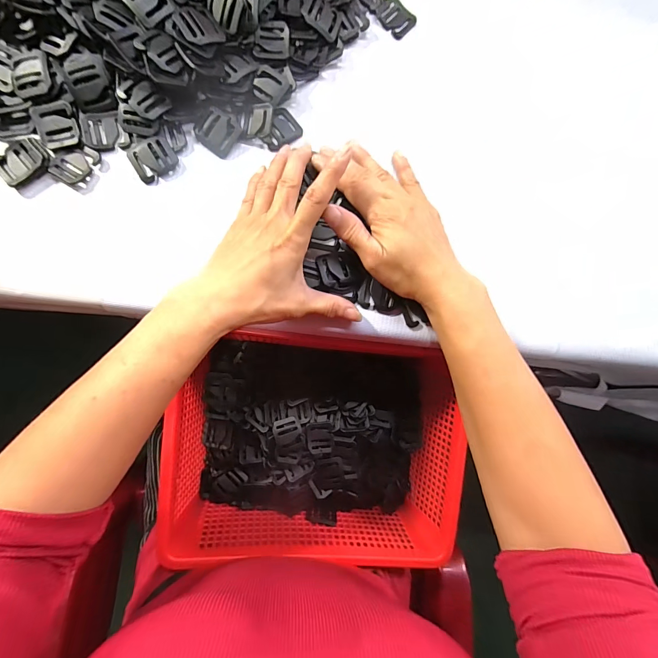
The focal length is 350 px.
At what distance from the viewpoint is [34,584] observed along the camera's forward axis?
195 millimetres

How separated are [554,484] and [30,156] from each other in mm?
456

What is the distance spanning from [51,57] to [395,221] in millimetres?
305

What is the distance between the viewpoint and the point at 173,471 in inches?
12.73

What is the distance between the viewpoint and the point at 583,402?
80.6cm

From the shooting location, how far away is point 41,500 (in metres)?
0.202

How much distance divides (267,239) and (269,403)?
0.656ft

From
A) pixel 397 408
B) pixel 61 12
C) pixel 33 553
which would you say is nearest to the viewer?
pixel 33 553

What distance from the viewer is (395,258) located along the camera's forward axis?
266 millimetres

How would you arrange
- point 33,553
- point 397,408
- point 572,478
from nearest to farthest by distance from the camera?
point 33,553
point 572,478
point 397,408

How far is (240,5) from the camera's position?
285mm

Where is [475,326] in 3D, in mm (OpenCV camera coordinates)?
(108, -1, 261)

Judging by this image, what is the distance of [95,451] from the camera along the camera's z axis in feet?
0.713

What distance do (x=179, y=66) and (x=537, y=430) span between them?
385 millimetres

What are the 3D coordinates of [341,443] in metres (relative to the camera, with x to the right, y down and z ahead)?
(0.014, 0.132, 0.403)

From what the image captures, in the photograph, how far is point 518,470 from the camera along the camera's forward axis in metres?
0.244

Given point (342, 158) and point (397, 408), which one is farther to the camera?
point (397, 408)

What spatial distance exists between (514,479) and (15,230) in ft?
3.946

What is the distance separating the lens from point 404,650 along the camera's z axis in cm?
18.1

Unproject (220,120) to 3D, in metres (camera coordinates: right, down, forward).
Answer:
(-0.091, -0.175, 0.294)

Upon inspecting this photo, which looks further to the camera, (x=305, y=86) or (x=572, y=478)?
(x=305, y=86)

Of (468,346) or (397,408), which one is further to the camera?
(397,408)

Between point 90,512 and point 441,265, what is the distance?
308 mm
